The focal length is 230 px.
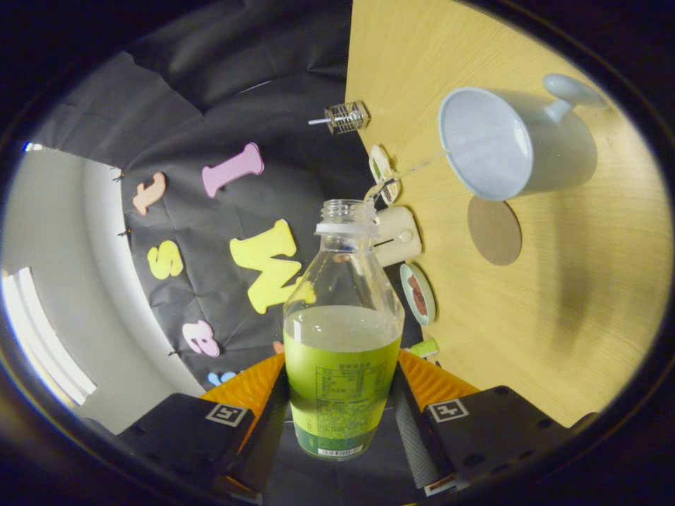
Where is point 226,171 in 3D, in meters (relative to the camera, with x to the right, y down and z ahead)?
(-0.424, -0.364, 0.744)

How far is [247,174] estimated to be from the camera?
74.5 centimetres

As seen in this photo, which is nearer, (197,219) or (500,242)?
(500,242)

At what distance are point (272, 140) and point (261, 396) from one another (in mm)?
862

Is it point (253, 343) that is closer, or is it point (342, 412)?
point (342, 412)

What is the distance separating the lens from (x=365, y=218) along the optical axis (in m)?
0.107

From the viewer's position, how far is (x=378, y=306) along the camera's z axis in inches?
3.89

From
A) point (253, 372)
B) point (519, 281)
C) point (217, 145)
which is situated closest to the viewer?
point (253, 372)

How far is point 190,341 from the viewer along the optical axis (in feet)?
2.905

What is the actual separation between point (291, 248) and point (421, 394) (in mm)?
761

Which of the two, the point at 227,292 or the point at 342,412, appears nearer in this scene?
the point at 342,412

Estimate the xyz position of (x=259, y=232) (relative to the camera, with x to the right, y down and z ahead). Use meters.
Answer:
(-0.285, -0.085, 0.796)

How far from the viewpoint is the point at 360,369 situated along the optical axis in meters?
0.089

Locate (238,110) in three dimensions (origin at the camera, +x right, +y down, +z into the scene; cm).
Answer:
(-40.1, -67.0, 67.2)

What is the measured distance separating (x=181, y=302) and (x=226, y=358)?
0.386m

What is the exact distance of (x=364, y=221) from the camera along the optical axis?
10.7 centimetres

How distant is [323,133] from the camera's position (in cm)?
70.1

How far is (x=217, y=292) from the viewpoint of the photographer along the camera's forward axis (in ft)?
2.744

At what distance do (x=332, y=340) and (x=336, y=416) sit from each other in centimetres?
5.6

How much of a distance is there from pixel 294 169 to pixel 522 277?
747 millimetres

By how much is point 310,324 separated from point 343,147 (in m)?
0.769

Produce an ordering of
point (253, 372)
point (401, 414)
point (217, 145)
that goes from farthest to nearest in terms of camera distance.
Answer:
point (217, 145)
point (253, 372)
point (401, 414)

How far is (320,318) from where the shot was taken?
95 millimetres
